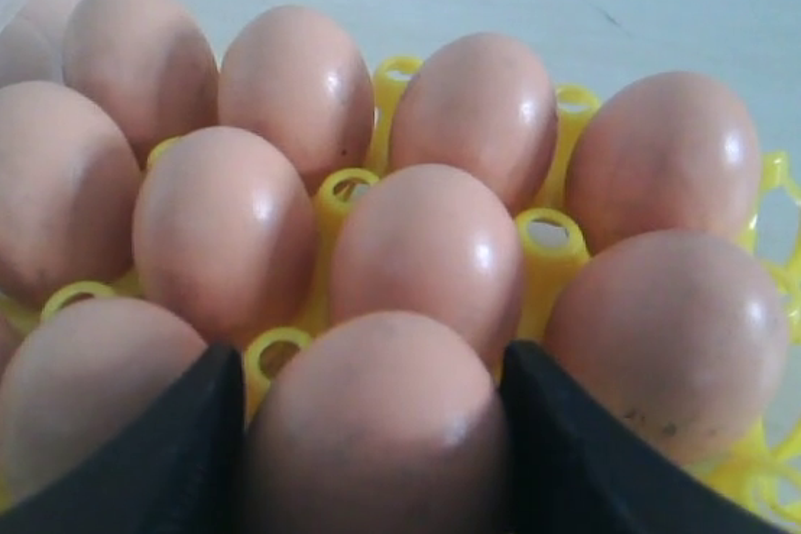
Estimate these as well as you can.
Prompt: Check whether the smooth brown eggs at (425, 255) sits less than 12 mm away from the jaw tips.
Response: No.

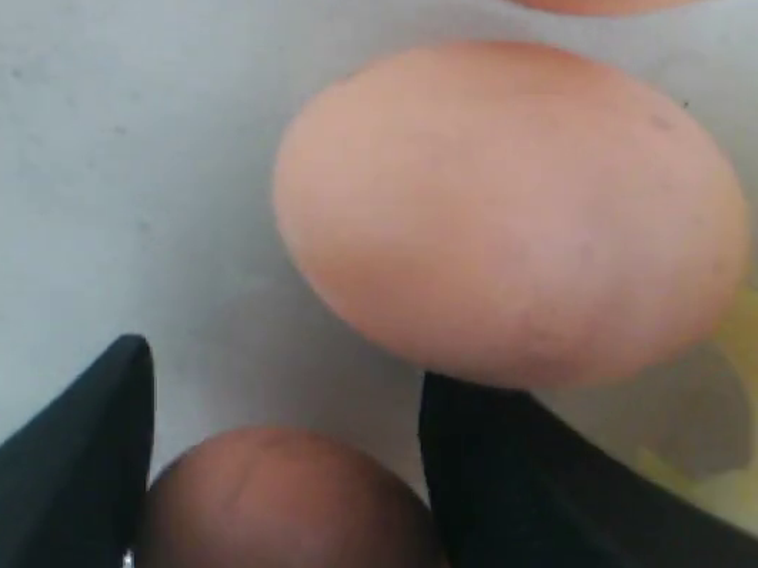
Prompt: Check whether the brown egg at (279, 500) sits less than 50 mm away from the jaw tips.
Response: Yes.

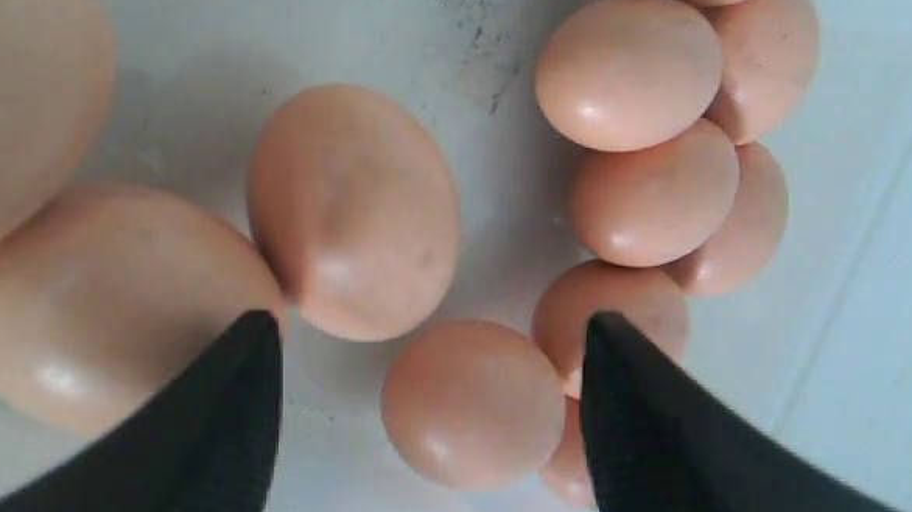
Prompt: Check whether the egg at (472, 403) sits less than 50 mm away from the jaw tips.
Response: No.

